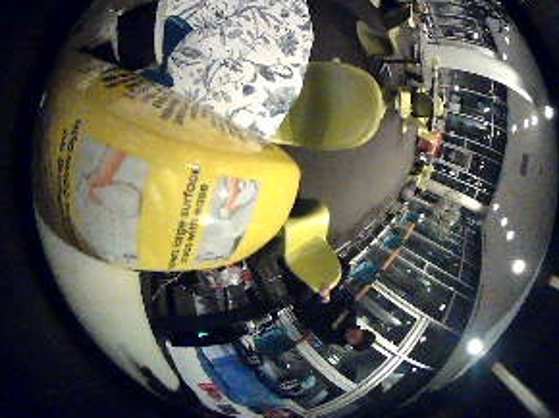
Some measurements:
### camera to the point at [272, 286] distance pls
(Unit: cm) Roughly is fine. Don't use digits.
One hundred eighty-one centimetres

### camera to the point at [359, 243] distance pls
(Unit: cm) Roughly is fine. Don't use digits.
Three hundred nine centimetres

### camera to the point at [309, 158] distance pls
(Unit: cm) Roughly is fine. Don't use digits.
One hundred fifty centimetres

